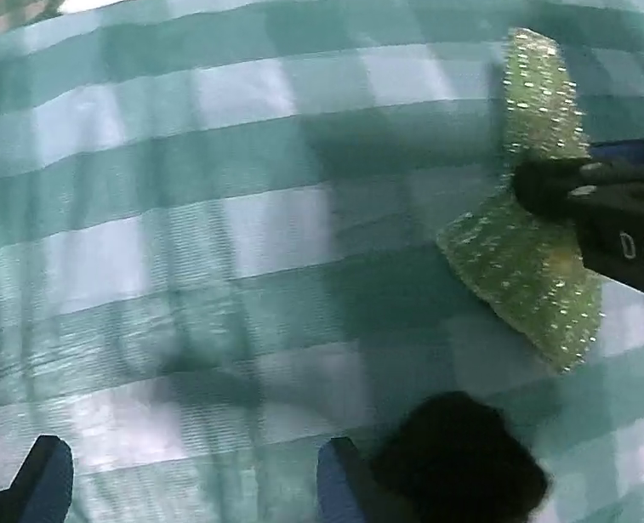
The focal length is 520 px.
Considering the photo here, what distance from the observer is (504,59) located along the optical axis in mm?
224

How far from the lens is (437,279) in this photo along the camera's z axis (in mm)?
191

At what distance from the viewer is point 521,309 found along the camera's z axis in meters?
0.178

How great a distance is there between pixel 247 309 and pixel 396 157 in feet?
0.272

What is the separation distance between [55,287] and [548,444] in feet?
0.642

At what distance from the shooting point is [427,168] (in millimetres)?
202

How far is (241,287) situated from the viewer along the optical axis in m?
0.179

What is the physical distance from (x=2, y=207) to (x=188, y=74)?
9.1 centimetres

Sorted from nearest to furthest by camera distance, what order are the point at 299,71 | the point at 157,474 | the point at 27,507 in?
the point at 27,507
the point at 157,474
the point at 299,71

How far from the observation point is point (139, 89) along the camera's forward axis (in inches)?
7.61

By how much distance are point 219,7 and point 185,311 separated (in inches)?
5.32

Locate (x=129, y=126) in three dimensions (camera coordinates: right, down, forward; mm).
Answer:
(-72, -54, 188)

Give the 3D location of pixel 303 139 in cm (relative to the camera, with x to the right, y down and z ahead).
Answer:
(-0.6, -4.6, 19.7)

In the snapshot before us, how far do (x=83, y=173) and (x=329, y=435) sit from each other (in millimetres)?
132

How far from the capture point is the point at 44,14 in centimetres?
57.2

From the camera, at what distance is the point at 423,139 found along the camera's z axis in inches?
8.08

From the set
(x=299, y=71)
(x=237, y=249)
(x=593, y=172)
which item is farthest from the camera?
(x=299, y=71)

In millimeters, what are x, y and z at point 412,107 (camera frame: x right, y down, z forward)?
(39, -63, 208)

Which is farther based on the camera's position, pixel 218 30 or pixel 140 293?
pixel 218 30

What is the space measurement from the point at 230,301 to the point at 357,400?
0.056 metres

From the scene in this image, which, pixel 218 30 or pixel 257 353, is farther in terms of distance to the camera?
pixel 218 30

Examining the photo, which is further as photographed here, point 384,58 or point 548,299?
point 384,58

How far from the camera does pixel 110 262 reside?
17.4 cm
